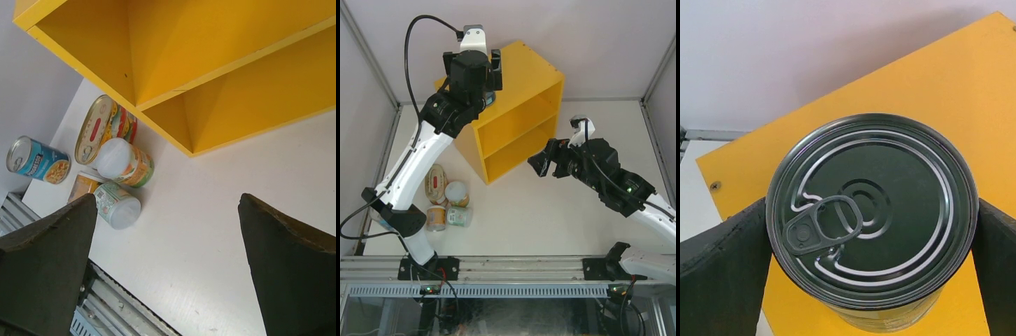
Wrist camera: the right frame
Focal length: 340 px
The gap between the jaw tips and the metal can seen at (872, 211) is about 0.5 inches.
